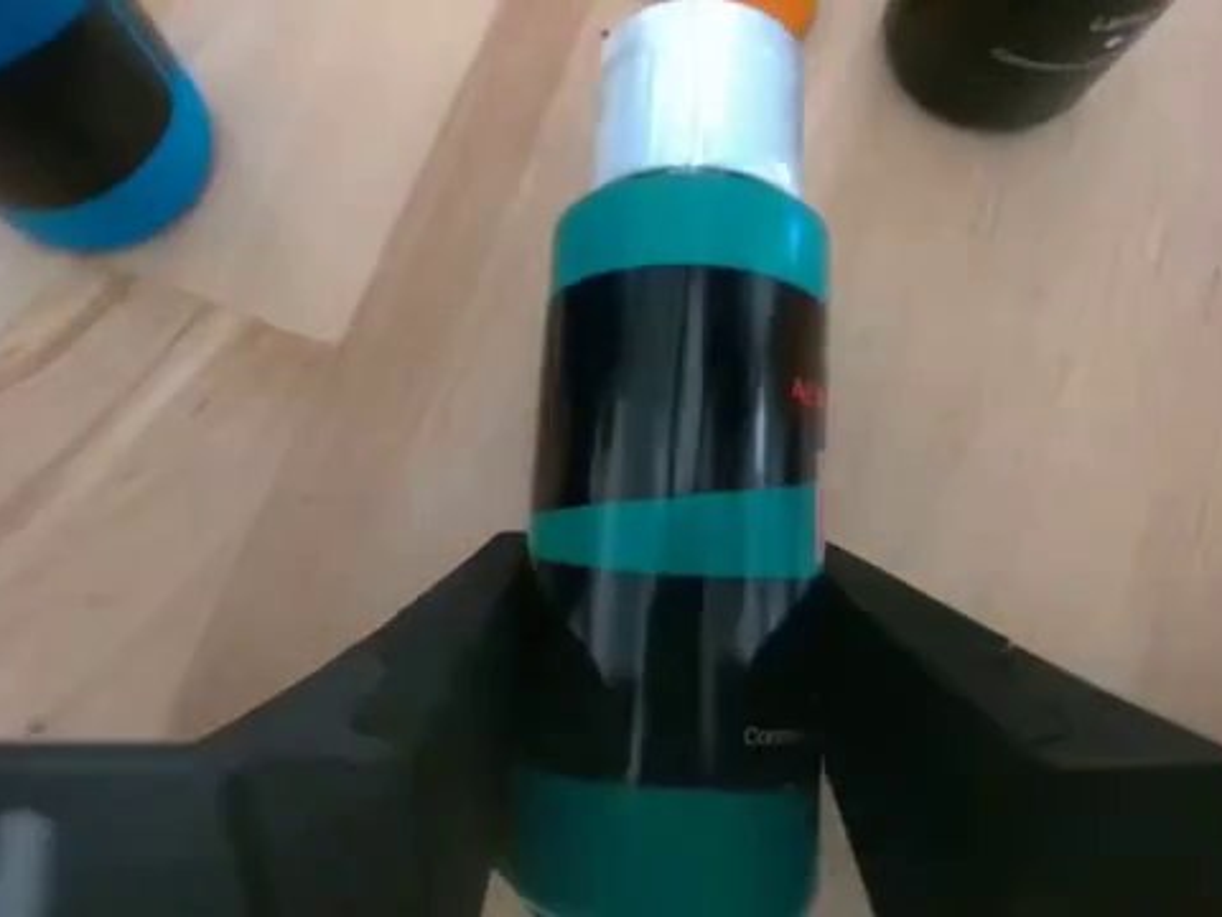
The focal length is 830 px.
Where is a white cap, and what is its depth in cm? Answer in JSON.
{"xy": [698, 59], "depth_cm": 9.5}
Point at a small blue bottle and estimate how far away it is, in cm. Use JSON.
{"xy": [31, 92], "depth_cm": 9.0}
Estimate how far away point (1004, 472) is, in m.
0.116
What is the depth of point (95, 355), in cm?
11.7
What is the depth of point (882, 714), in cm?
7.9
